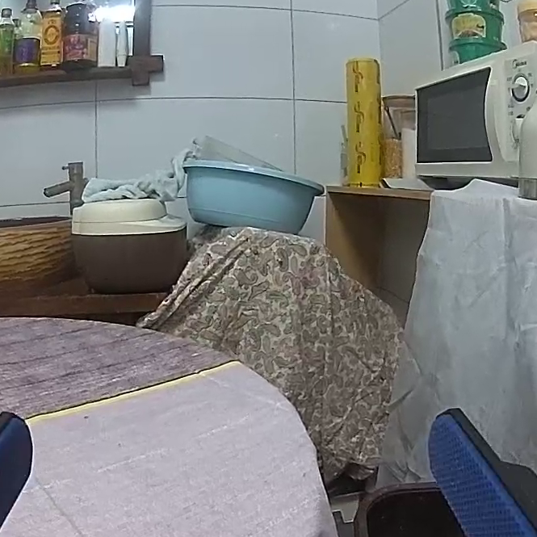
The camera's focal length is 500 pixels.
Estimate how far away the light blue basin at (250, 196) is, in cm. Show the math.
True size: about 30.0 cm
Edges: (186, 190), (314, 203)
Size in pixels = sqrt((314 - 186)^2 + (203 - 190)^2) = 129 px
Depth = focal length * true size / size in pixels = 500 * 30.0 / 129 = 116.3 cm
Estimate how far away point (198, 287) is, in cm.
100.8
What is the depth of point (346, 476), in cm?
116.5
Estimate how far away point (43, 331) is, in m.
0.720
